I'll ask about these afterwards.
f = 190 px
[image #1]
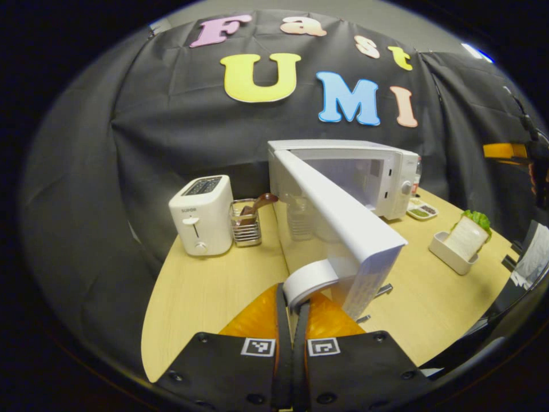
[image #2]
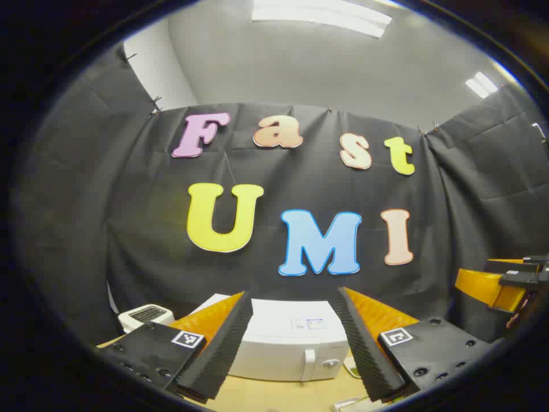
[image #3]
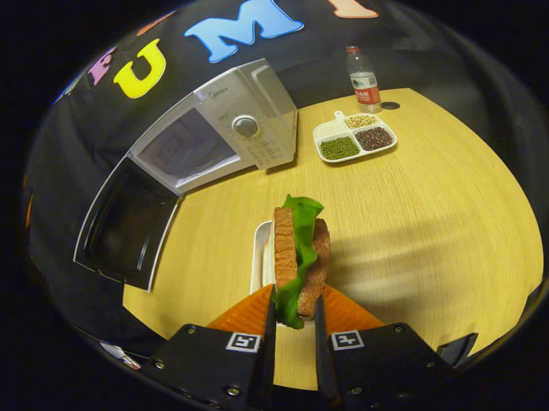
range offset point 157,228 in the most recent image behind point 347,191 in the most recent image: 17.8 centimeters
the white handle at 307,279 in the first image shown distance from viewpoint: 11.4 centimeters
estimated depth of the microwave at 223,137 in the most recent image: 35.4 centimeters
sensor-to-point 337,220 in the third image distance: 24.6 centimeters
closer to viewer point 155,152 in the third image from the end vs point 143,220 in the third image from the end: point 155,152 in the third image from the end
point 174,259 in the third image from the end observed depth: 45.0 centimeters
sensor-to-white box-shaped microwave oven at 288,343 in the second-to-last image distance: 31.3 centimeters
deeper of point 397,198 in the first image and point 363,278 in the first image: point 397,198 in the first image
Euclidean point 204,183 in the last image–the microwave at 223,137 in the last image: 21.2 centimeters
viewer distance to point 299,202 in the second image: 79.5 centimeters
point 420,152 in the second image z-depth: 90.3 centimeters
